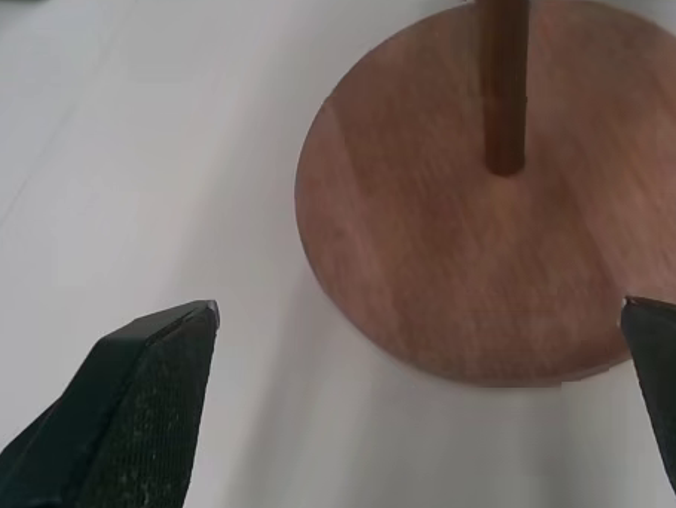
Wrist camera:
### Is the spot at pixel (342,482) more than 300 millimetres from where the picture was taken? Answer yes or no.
No

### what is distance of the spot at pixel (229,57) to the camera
255 millimetres

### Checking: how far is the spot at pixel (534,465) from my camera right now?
153 millimetres

